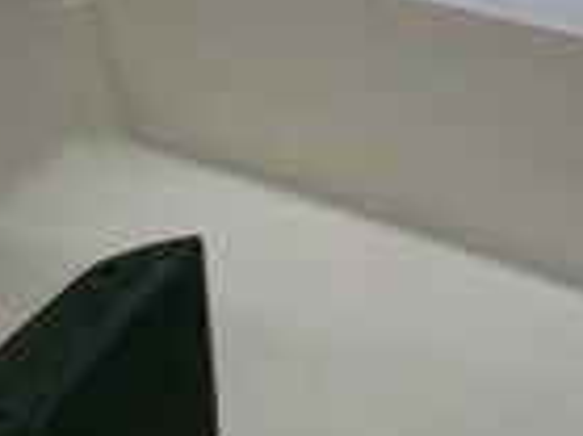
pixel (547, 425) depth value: 22.8 cm.
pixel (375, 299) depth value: 27.2 cm.
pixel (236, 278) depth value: 29.0 cm.
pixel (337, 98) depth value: 28.1 cm.
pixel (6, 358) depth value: 8.1 cm.
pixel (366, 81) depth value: 27.1 cm.
